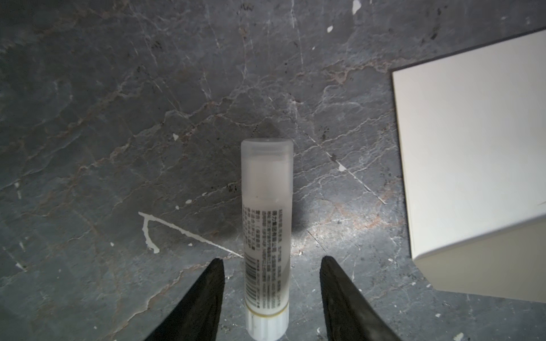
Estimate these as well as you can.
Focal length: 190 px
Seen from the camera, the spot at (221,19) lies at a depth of 0.093 m.
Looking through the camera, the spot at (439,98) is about 0.106 m away.
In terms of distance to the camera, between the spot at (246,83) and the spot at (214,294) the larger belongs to the spot at (246,83).
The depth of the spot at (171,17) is 0.092 m.
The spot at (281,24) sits 0.096 m from the camera.
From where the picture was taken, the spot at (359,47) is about 0.100 m away.
